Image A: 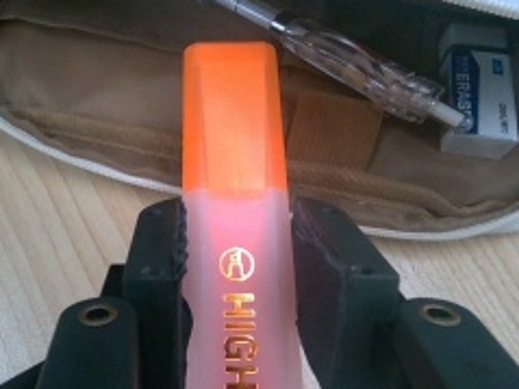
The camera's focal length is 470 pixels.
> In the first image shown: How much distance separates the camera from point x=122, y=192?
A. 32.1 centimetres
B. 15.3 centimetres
B
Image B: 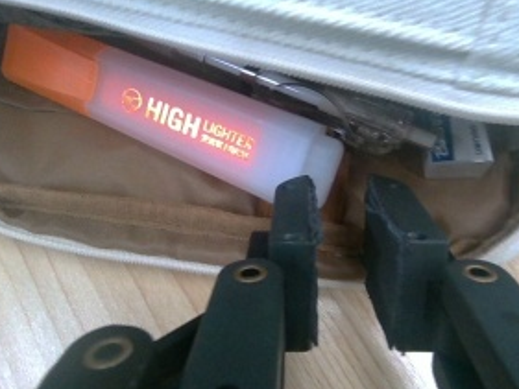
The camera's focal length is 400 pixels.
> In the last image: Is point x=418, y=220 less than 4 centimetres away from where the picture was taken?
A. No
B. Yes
A
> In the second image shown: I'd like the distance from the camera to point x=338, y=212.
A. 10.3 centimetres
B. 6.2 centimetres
A
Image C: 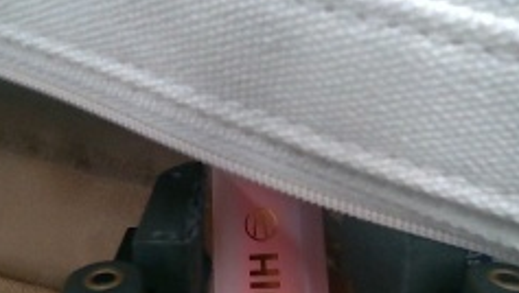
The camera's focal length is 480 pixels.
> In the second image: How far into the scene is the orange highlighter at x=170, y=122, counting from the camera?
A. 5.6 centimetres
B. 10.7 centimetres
B
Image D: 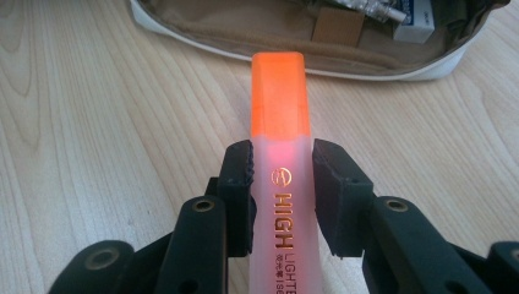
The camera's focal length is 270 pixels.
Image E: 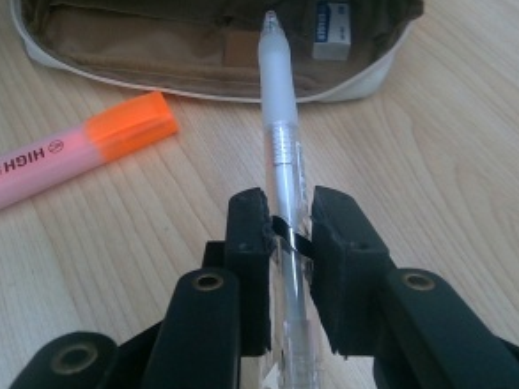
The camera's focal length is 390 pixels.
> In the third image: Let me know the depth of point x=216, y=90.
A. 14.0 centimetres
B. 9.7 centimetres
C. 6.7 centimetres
C
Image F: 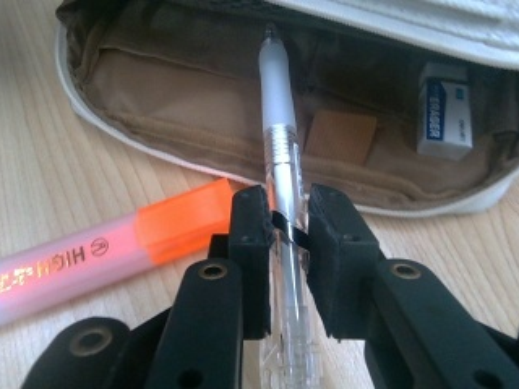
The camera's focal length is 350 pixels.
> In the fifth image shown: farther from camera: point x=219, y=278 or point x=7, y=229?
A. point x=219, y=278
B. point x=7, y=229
B
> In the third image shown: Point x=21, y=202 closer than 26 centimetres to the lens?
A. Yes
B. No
A
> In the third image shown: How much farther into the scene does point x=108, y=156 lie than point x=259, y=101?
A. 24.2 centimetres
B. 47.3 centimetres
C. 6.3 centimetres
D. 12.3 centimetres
C
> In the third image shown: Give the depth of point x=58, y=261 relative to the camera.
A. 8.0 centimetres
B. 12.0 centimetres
B
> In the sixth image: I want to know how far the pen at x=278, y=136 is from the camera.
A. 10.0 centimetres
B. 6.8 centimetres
A
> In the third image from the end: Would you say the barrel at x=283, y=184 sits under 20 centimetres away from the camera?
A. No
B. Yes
B
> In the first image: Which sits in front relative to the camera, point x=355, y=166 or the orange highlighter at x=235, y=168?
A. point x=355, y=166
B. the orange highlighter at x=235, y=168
B
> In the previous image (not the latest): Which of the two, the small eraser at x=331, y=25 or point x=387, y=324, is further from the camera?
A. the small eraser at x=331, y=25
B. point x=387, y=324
A
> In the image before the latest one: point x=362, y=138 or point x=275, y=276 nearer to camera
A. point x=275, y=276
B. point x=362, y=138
A
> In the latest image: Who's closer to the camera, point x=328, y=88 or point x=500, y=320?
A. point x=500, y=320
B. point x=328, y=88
A
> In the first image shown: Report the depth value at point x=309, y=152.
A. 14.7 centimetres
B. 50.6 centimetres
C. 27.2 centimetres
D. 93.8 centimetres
A
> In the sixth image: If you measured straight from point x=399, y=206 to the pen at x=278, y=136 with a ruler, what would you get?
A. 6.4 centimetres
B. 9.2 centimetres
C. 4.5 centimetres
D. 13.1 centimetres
A
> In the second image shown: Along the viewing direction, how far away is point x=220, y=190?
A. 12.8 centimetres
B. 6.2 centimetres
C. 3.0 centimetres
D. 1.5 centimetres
A
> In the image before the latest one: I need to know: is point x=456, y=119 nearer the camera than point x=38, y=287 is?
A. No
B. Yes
A
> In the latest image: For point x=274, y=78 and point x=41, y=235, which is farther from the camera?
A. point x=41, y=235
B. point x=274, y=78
A
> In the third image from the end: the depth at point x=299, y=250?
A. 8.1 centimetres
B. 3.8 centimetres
A
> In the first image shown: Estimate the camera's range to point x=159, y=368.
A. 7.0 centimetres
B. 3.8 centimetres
A
